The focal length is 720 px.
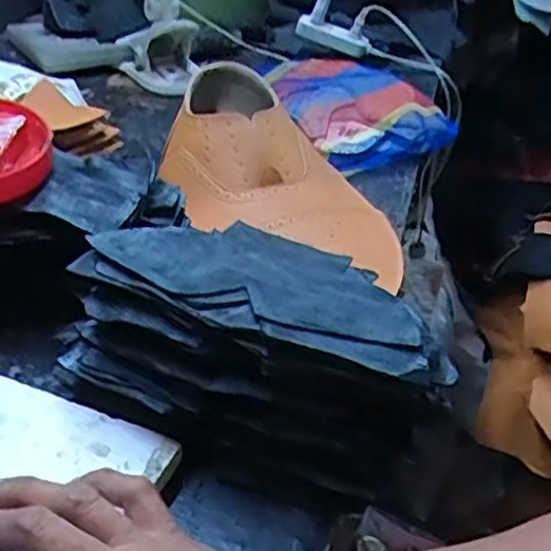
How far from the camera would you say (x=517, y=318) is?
104.9 cm

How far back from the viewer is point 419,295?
49.34 inches

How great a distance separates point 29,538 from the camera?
26.9cm

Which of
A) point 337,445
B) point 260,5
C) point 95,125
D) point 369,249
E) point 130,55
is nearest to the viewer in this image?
point 337,445

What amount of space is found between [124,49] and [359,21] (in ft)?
1.016

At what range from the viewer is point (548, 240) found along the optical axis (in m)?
0.996

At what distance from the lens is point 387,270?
0.608 m

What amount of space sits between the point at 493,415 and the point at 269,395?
2.429 ft

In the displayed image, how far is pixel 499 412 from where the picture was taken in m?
1.018

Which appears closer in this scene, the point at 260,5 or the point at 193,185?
the point at 193,185

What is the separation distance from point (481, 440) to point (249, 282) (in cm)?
77.8

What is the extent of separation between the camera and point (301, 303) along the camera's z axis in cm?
38.5

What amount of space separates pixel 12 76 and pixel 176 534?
631mm

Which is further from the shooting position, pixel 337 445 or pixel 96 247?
pixel 96 247

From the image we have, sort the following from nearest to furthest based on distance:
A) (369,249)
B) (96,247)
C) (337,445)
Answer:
(337,445) < (96,247) < (369,249)

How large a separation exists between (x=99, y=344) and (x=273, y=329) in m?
0.124

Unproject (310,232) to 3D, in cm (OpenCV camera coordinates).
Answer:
(3.0, -3.6, 60.9)

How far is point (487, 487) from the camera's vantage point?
1.269 meters

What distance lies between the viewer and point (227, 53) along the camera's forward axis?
0.964 meters

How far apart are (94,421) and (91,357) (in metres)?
0.038

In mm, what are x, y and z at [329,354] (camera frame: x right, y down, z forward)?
(26, 38, 350)

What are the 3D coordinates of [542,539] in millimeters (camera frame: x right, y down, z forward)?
(120, 119, 320)
